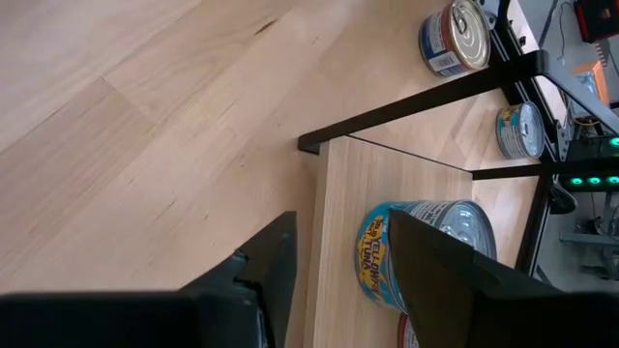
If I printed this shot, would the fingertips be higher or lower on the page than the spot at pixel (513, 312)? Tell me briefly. In the shot, the fingertips appear higher than the spot at pixel (513, 312).
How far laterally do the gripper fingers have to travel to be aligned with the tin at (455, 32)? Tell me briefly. 15.4 cm right, roughly.
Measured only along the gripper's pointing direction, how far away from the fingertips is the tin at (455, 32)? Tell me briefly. Something like 28.7 cm.
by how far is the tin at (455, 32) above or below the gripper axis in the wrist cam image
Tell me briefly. Should be 8.0 cm up.
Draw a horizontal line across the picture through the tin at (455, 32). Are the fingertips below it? Yes.
